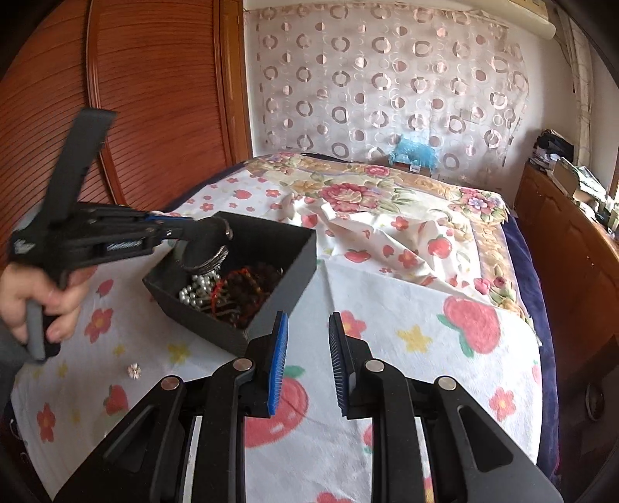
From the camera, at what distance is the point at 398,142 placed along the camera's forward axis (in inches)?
64.77

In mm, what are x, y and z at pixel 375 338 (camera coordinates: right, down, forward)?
(60, 70, 200)

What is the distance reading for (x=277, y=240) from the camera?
9.67 inches

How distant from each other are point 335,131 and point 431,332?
195.6 cm

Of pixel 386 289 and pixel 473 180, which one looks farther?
pixel 473 180

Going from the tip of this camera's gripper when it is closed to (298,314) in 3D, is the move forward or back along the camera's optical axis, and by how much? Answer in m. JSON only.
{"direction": "forward", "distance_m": 0.094}

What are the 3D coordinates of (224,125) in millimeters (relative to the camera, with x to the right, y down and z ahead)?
(-455, -736, 1092)

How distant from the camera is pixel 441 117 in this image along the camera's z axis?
1358 mm

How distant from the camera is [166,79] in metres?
0.652

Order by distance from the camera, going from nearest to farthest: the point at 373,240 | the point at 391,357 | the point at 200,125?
the point at 391,357 < the point at 373,240 < the point at 200,125

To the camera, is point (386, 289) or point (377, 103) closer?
point (386, 289)

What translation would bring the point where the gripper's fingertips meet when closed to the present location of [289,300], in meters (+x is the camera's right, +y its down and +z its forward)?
(-0.017, -0.002, 0.078)

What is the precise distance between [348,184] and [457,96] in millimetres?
1236

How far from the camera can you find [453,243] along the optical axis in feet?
1.894

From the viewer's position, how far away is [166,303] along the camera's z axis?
0.187m

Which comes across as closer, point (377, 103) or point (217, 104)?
point (217, 104)

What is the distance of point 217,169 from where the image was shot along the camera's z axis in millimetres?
1173

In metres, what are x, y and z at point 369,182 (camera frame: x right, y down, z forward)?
(0.300, -0.385, 1.099)

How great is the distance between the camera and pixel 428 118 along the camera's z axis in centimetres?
142.0

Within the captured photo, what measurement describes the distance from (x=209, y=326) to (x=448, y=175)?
1982mm

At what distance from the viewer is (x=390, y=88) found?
1376 millimetres

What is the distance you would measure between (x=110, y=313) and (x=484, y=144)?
213.2cm

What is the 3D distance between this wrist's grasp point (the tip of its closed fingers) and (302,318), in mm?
93

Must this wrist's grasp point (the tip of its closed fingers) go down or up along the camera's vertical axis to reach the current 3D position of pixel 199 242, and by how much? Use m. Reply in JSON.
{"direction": "up", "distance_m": 0.057}

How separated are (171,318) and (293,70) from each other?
2105 mm

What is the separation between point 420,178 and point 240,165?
96.8 cm

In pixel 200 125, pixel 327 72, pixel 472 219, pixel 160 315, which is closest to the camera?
pixel 160 315
